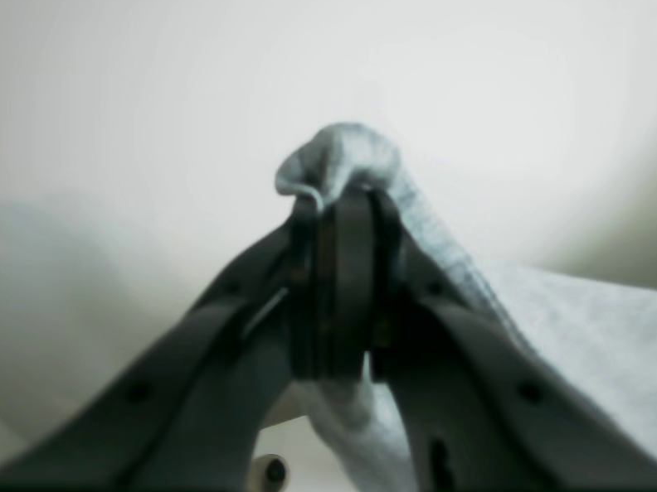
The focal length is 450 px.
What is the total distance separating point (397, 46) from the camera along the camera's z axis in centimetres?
46.3

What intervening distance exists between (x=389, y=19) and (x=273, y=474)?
1.904 ft

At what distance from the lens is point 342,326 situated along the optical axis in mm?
96

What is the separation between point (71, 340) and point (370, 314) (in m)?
0.628

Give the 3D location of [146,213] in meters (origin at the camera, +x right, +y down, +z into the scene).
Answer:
(-0.210, -0.038, 0.526)

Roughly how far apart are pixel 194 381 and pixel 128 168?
48.6cm

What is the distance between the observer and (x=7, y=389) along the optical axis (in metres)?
0.641

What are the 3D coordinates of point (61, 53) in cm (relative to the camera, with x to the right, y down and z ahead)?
(-25.6, -18.6, 43.7)

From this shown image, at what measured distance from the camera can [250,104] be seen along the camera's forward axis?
1.561 feet

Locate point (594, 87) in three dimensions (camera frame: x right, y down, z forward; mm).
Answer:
(302, -180, 500)

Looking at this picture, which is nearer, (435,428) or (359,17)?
(435,428)

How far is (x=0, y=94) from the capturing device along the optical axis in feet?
1.476

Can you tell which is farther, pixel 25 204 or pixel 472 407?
pixel 25 204

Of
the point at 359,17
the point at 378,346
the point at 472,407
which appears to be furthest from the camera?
the point at 359,17

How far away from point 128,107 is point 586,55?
0.491m

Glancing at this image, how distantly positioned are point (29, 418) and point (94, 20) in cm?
57.4

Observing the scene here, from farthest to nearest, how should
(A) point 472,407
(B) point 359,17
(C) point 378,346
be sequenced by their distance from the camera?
(B) point 359,17 → (C) point 378,346 → (A) point 472,407

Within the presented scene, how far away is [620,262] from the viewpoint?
0.629 m

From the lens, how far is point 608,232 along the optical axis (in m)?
0.602

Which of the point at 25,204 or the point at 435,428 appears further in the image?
the point at 25,204

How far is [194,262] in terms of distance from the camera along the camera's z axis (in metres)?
0.565

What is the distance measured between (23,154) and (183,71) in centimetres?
19.4

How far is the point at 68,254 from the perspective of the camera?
544 millimetres
